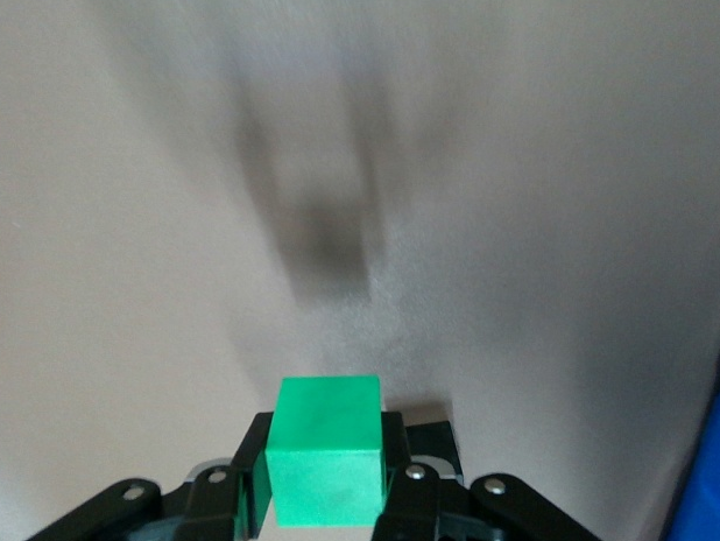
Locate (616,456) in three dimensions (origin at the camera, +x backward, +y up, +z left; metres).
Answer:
(-0.266, -0.111, -0.153)

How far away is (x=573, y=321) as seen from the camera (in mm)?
223

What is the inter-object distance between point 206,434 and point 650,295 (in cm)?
24.2

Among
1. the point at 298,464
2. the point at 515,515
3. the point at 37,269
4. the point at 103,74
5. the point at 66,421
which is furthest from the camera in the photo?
the point at 66,421

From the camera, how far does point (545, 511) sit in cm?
9.8

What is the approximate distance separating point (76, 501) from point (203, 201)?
21.7 cm

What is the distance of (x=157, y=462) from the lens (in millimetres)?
259

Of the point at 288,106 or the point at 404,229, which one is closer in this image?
the point at 288,106

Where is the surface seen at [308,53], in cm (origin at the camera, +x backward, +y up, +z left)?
(-16.6, 8.0, 1.9)

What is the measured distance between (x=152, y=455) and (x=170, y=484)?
2.5 cm

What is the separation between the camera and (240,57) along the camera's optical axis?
0.543 feet

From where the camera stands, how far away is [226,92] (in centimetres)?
17.1

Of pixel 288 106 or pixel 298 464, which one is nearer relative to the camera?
pixel 298 464

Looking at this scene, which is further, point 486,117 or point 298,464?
point 486,117

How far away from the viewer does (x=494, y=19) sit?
0.532 feet

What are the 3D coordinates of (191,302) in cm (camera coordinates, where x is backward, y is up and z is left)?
(-21.2, -1.5, 7.9)

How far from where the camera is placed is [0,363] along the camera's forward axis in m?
0.224

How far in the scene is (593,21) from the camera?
16.3 cm

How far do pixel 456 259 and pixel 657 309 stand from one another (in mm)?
107

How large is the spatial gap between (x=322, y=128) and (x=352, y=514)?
138 millimetres

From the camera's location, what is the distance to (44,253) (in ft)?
0.651

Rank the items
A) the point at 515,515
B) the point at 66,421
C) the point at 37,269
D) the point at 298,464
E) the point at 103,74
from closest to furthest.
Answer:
1. the point at 515,515
2. the point at 298,464
3. the point at 103,74
4. the point at 37,269
5. the point at 66,421

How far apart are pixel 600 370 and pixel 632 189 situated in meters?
0.098
